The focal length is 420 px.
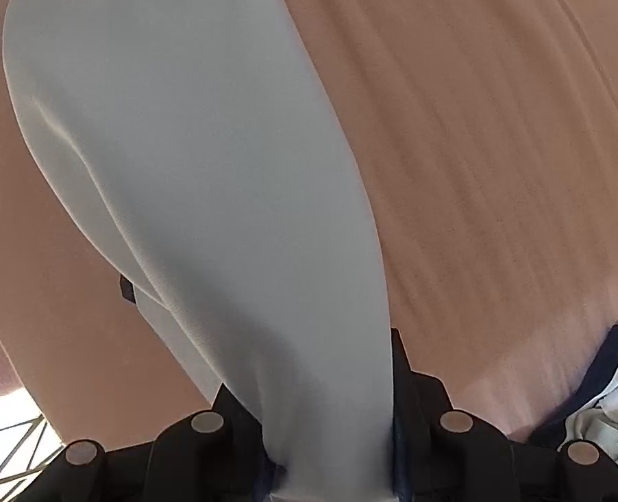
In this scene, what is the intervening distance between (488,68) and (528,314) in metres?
0.119

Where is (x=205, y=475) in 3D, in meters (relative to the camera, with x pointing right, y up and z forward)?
(-0.020, -0.042, 0.069)

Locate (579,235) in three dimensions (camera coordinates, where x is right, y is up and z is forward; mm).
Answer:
(132, 6, 176)

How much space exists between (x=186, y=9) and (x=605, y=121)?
7.98 inches

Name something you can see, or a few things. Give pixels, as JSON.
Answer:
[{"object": "gold wire stand", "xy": [6, 432]}]

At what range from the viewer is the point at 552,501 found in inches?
2.35

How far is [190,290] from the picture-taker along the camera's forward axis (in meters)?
0.080

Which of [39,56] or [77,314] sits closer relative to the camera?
[39,56]

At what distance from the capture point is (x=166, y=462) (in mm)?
68

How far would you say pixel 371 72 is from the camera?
176mm

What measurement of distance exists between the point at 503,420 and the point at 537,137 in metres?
0.139

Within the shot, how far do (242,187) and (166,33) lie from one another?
0.116ft

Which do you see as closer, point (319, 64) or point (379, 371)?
point (379, 371)

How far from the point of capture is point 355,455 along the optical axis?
8.3 centimetres

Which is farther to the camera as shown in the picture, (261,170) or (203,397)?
(203,397)

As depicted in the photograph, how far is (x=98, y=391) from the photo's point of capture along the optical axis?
19.4cm

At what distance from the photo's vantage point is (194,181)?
7.6cm

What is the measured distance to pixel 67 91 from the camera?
0.234ft
